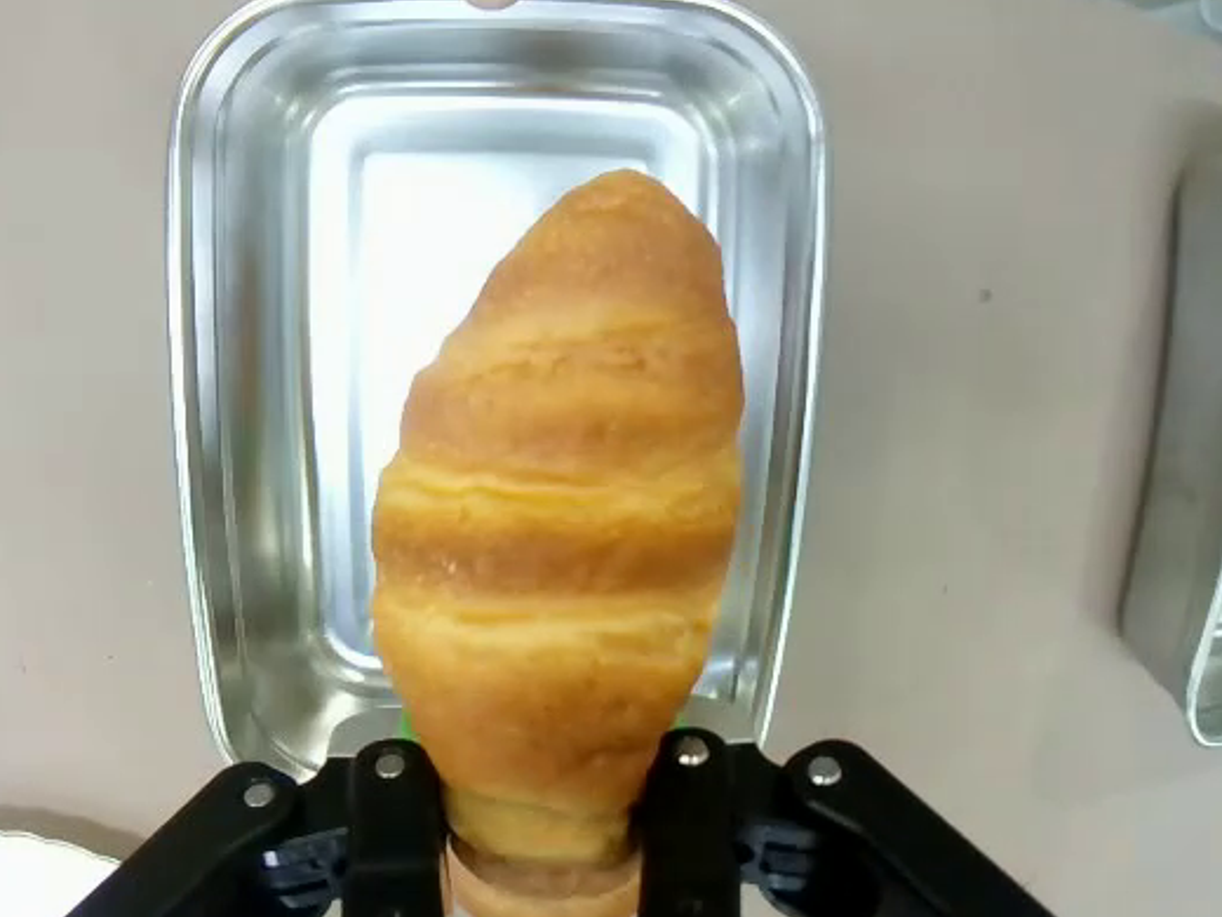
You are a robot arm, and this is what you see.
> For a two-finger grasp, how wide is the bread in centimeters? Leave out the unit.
4.9
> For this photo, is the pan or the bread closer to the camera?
bread
